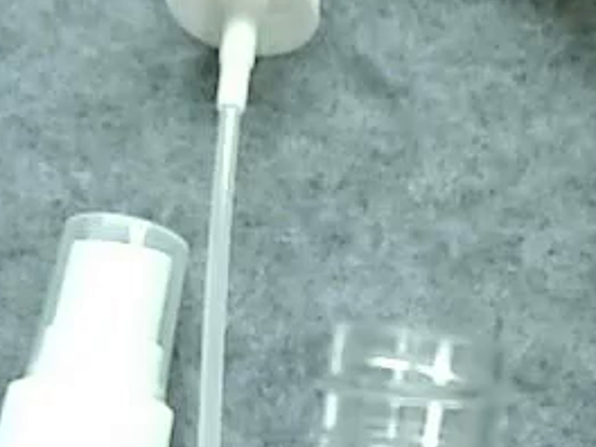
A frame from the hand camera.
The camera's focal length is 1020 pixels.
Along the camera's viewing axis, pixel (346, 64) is 17.0 centimetres out.
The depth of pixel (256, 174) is 16.3 centimetres.
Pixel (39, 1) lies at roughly 17.7 centimetres from the camera.
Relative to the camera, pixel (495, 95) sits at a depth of 16.6 centimetres.
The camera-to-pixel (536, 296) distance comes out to 15.3 centimetres.
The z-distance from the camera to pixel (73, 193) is 16.3 centimetres.
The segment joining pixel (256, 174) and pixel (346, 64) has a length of 2.4 centimetres.
